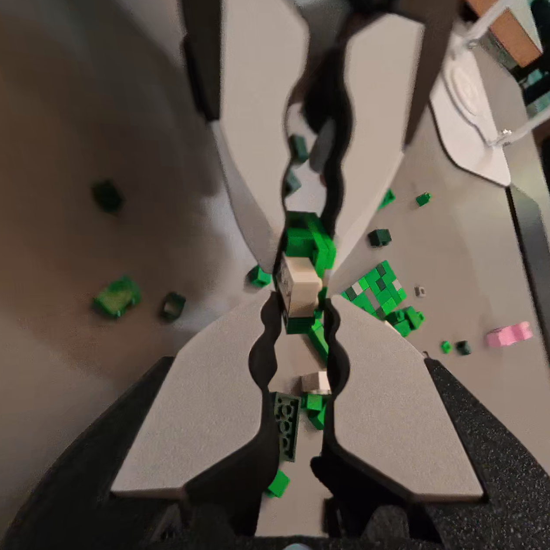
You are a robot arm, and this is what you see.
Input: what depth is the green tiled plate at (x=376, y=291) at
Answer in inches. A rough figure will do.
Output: Roughly 10 inches from the viewpoint.
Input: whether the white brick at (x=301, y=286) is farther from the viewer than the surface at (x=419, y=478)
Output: yes
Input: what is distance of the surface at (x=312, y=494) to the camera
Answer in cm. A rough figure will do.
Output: It's about 17 centimeters away.
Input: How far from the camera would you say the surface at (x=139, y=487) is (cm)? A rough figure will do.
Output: I'd say 6 centimeters.
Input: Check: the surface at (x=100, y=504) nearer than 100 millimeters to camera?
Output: yes
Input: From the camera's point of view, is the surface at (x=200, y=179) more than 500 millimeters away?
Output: no
